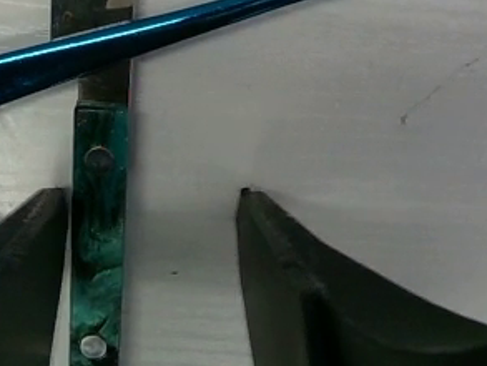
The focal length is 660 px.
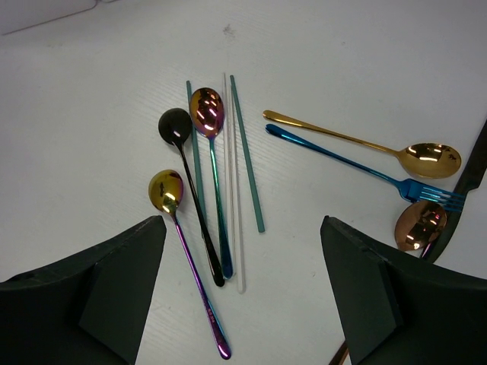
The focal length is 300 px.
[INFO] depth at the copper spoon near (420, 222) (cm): 28.4
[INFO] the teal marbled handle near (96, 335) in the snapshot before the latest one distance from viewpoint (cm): 15.6
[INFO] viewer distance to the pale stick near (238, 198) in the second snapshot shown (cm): 32.3
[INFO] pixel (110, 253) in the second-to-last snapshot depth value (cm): 14.8
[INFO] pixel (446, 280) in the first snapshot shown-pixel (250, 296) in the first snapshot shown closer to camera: pixel (250, 296) in the first snapshot shown
